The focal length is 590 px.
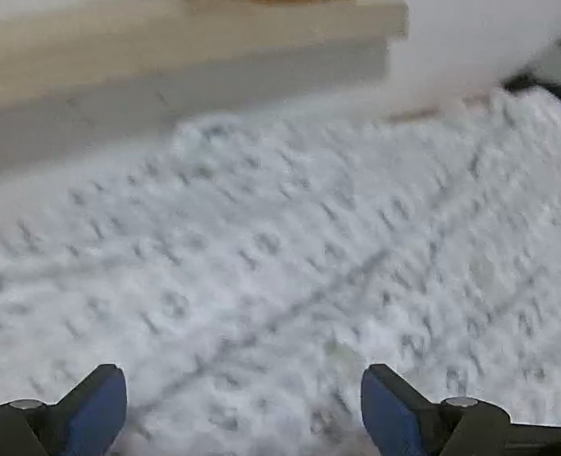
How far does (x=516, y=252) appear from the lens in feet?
1.029

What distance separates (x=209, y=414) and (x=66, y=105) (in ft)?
0.691

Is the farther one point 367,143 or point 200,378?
point 367,143

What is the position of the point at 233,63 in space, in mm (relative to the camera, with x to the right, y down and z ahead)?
(-31, -112, 396)

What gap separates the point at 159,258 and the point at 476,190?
20.4 centimetres

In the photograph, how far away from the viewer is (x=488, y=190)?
1.208ft

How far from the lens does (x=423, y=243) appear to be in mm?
312

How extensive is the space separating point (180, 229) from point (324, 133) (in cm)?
15.7

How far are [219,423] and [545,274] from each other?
19.1 cm

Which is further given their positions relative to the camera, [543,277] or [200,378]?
[543,277]

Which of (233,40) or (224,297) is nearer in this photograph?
(224,297)

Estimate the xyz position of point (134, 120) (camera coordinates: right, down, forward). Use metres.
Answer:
(-0.091, -0.068, 0.364)

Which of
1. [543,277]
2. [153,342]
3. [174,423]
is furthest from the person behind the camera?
[543,277]

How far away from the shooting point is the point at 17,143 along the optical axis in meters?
0.319

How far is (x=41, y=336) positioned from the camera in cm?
23.7

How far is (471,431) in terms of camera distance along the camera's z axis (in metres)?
0.093

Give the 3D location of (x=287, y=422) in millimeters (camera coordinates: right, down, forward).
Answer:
(3, 70, 207)

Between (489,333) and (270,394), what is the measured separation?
4.14 inches

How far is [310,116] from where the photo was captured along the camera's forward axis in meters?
0.461

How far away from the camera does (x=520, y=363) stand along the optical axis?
237mm

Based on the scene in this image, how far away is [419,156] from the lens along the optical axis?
0.403 m

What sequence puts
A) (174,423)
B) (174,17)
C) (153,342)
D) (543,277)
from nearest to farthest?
(174,423) < (153,342) < (543,277) < (174,17)

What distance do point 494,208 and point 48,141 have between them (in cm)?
27.1
